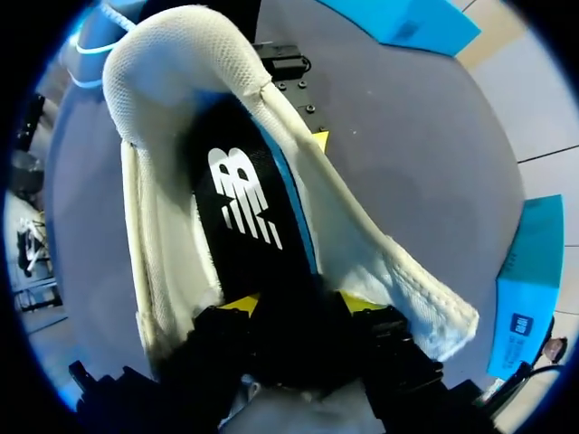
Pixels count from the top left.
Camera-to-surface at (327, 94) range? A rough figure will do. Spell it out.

Fifteen centimetres.

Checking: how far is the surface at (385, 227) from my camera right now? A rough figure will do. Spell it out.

Fifteen centimetres.

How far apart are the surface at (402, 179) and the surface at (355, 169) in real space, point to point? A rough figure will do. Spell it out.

Five centimetres.

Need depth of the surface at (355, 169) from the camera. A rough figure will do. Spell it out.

Fifteen centimetres.

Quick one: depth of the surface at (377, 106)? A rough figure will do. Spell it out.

Sixteen centimetres.

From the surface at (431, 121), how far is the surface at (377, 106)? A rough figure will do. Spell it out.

Eight centimetres.

